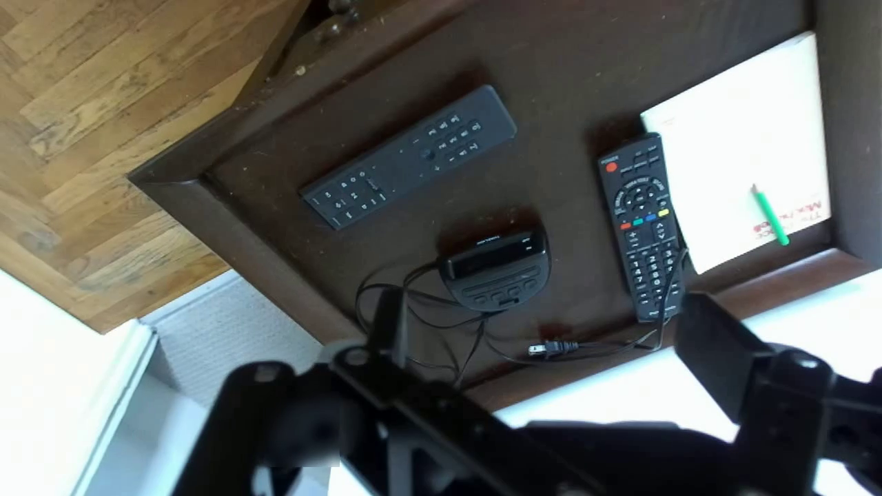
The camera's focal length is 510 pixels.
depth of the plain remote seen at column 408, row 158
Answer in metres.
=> It's about 0.38 metres away.
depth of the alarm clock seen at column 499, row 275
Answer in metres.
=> It's about 0.43 metres away.
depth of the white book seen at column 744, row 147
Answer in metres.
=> It's about 0.41 metres away.
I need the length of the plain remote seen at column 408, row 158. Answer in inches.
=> Somewhere around 7 inches.
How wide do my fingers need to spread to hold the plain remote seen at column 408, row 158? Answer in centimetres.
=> Best guess: 4 centimetres.
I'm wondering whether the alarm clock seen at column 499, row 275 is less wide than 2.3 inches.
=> no
